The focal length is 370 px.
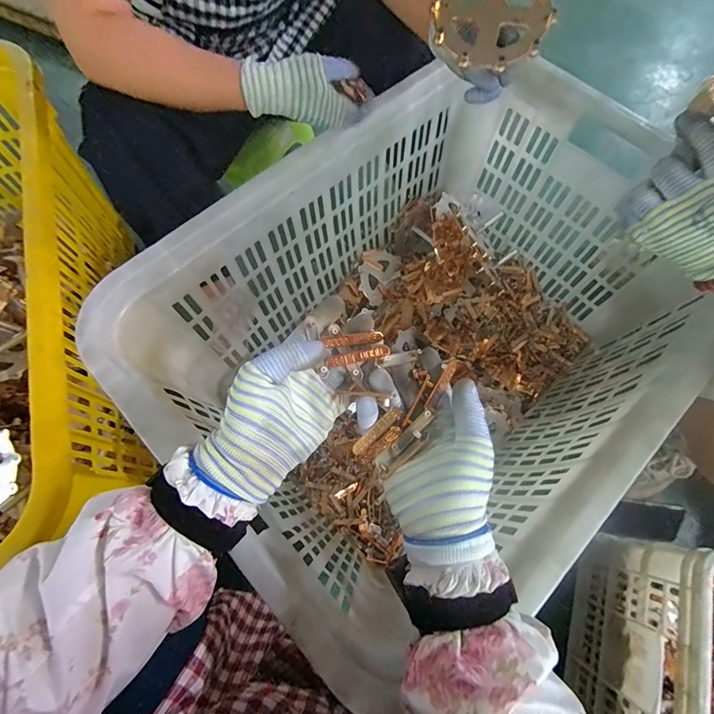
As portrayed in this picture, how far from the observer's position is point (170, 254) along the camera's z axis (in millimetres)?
483

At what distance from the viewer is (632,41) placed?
1.142m

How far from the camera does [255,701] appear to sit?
0.334 metres

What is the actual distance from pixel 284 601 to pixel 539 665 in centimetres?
21.5

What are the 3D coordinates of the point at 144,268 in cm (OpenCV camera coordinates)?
(-26.6, -11.0, 47.2)

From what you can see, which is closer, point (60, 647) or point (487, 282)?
point (60, 647)

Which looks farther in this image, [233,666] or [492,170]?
[492,170]

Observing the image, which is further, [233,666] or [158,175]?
[158,175]

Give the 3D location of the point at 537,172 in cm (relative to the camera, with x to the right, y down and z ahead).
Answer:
(34.9, -35.3, 69.9)

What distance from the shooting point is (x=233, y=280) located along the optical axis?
23.15 inches

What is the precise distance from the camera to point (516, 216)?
0.798 meters

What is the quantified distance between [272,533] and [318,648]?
11.9 cm

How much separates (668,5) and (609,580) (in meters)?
1.720

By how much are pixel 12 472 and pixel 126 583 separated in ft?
1.399

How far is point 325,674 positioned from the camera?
0.305 metres

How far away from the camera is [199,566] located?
0.882ft

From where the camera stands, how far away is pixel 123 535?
252mm

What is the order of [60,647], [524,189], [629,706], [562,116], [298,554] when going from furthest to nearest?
[524,189]
[562,116]
[629,706]
[298,554]
[60,647]

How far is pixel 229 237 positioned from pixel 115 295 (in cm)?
16.2

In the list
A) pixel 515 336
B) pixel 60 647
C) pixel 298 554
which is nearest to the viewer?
pixel 60 647

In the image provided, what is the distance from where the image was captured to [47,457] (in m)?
0.397

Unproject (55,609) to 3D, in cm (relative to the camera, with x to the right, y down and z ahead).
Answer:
(-18.5, 15.6, 22.7)

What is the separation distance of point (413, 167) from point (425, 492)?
65.0 cm
